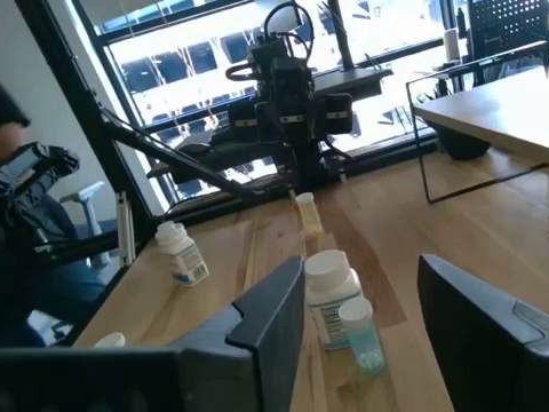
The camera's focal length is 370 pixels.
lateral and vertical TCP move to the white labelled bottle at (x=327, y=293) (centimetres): left 1; down 12
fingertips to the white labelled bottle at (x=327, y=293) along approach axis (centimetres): 17
